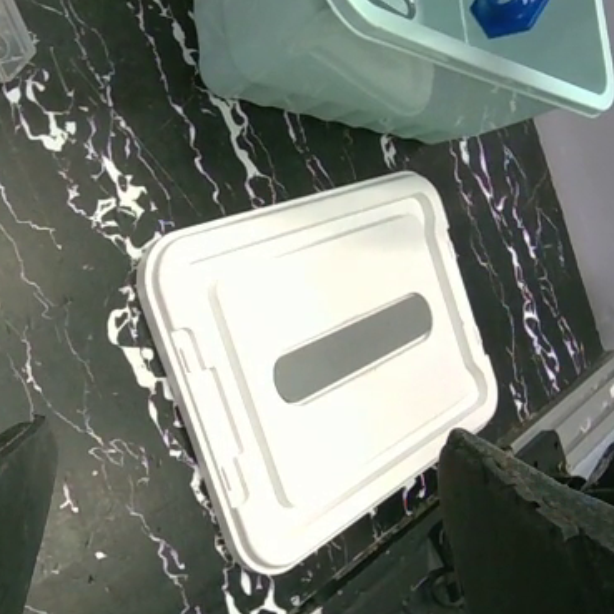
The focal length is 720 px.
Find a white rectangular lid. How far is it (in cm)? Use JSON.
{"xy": [307, 305], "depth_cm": 47.6}
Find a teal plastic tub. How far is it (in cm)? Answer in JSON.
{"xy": [345, 40], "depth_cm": 37.3}
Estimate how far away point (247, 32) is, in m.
0.405
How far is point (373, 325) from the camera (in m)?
0.512
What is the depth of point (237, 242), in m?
0.448
